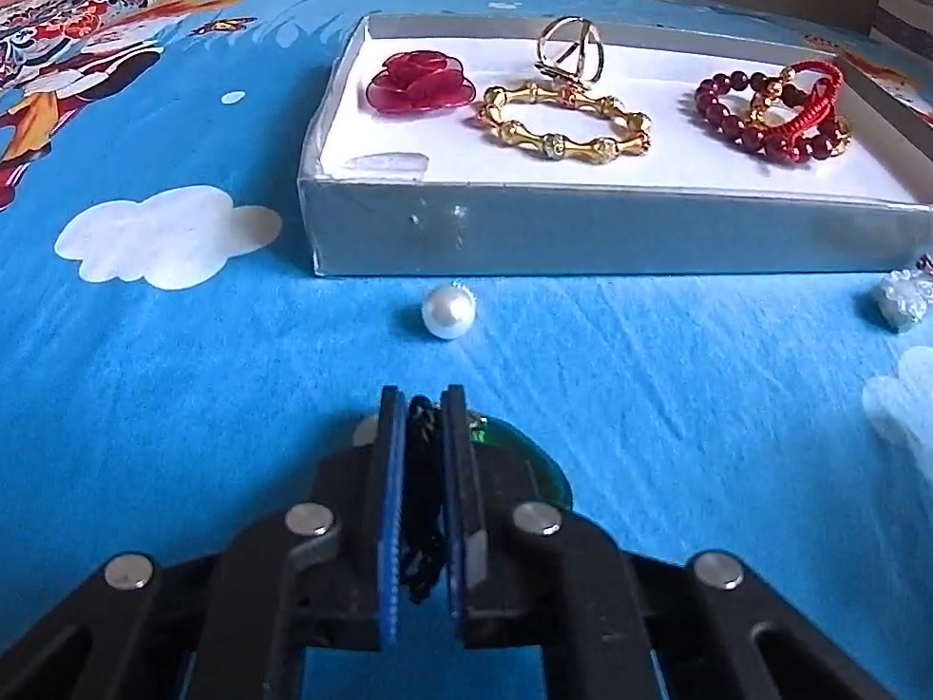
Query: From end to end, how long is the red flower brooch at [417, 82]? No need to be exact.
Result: Approx. 4 centimeters.
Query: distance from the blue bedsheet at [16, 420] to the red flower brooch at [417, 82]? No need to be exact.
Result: Approx. 20 centimeters.
